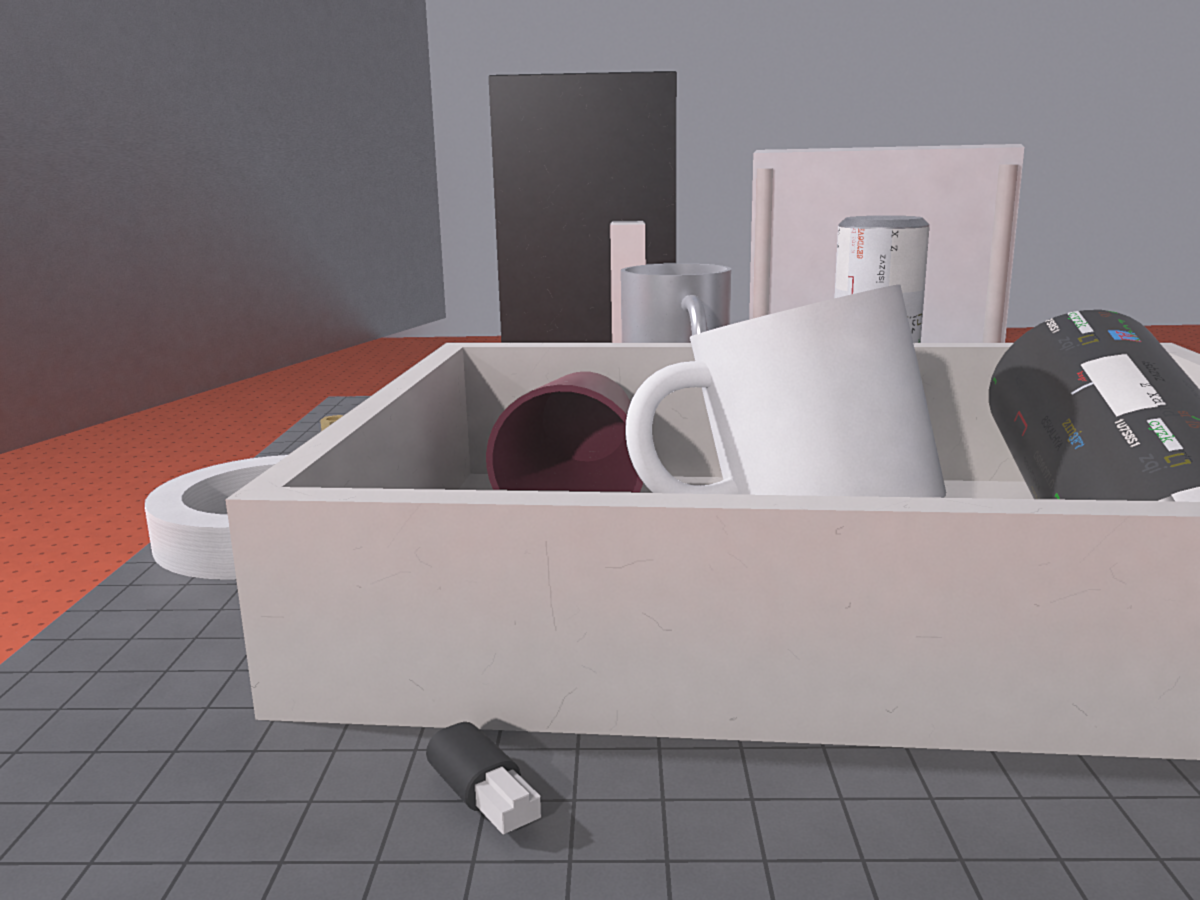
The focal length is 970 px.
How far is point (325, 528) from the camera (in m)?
0.291
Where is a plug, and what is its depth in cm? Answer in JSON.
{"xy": [483, 776], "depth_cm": 26.3}
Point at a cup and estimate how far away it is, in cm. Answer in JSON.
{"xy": [564, 439], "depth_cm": 51.6}
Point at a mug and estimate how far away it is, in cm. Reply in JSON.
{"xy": [804, 404], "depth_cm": 34.7}
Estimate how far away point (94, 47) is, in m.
3.218
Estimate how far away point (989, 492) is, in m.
0.500
